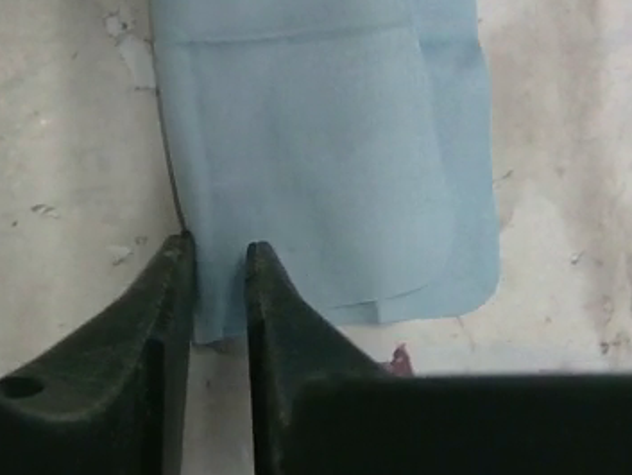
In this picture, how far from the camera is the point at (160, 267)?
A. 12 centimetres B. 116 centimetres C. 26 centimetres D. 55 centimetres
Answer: A
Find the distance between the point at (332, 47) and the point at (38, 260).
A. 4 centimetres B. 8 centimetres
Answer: B
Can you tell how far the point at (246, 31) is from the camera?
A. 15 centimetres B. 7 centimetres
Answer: A
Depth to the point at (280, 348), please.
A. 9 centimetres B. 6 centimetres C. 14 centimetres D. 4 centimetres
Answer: A
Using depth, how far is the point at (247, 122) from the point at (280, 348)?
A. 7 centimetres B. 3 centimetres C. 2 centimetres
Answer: A
